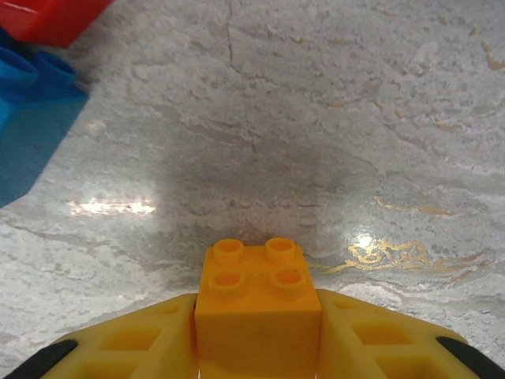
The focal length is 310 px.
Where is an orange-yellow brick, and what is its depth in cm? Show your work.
Pixel: (259, 303)
Edge pixels: (195, 308), (321, 308)
Span in the image = 321 − 195 = 126 px
True span ≈ 3.2 cm
Depth = focal length × true span / span in the image = 310 × 3.2 / 126 = 7.9 cm
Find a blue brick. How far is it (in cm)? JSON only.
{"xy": [31, 126], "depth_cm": 6.7}
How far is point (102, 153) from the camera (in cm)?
9.1
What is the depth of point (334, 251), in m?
0.106
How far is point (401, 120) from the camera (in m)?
0.092
